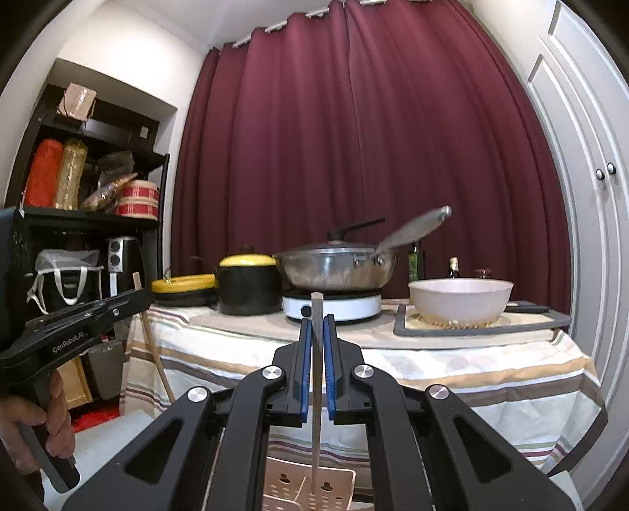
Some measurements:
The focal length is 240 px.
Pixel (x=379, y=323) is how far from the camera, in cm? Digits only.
53.5
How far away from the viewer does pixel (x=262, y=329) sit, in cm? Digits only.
52.8
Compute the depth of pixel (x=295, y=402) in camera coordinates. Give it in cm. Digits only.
6.7
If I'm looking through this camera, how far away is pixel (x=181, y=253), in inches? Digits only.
43.0
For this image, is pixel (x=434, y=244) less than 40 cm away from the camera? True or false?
False.
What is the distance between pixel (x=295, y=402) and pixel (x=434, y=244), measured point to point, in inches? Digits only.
33.6
